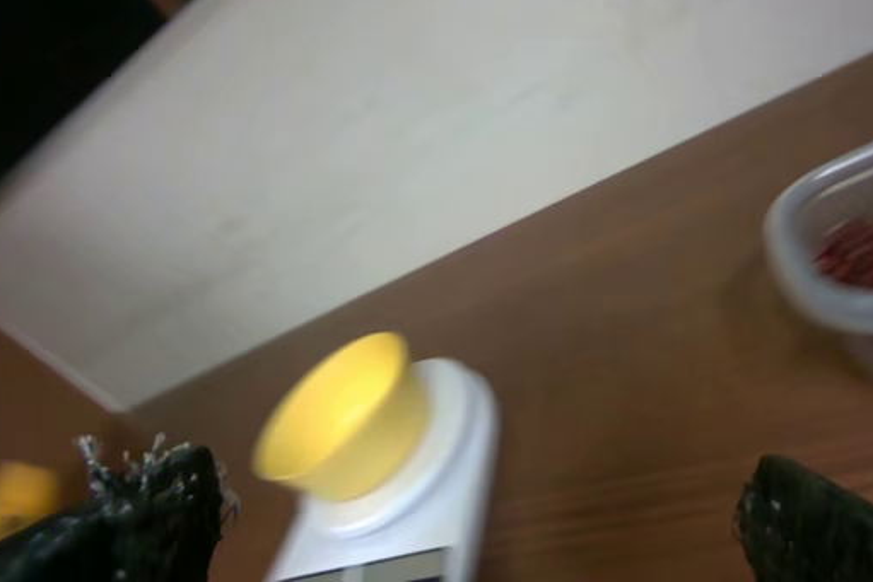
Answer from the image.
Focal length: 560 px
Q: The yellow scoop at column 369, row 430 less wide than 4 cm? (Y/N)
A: N
